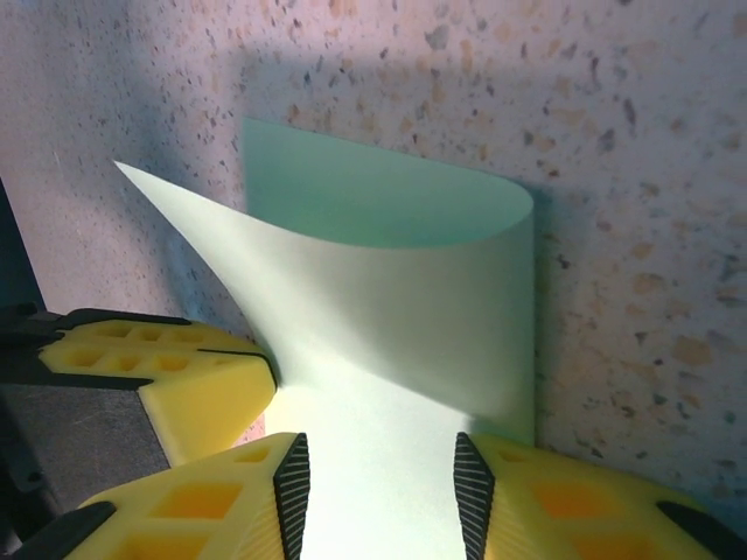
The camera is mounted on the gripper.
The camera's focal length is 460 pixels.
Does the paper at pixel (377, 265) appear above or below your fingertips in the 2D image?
above
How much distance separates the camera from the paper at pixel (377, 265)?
roughly 0.097 meters
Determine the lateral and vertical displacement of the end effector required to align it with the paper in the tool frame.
left 0.001 meters; up 0.033 meters
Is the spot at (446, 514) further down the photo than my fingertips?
yes
